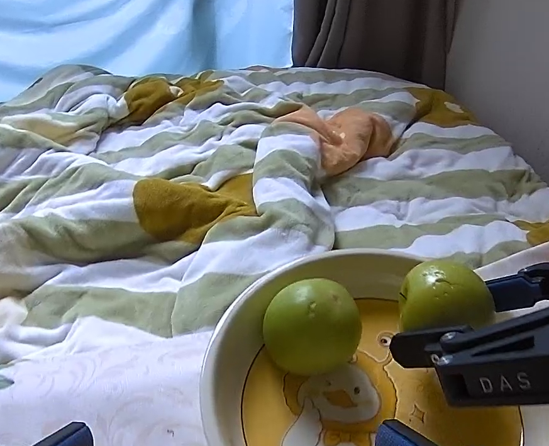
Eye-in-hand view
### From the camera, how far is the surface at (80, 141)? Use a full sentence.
The surface at (80, 141) has a depth from the camera of 81.6 centimeters.

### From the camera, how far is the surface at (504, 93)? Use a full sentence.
The surface at (504, 93) has a depth from the camera of 104.9 centimeters.

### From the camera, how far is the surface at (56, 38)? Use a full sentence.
The surface at (56, 38) has a depth from the camera of 114.2 centimeters.

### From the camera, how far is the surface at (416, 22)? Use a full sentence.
The surface at (416, 22) has a depth from the camera of 124.2 centimeters.

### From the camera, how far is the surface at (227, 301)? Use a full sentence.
The surface at (227, 301) has a depth from the camera of 45.9 centimeters.

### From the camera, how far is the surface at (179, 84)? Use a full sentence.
The surface at (179, 84) has a depth from the camera of 106.4 centimeters.

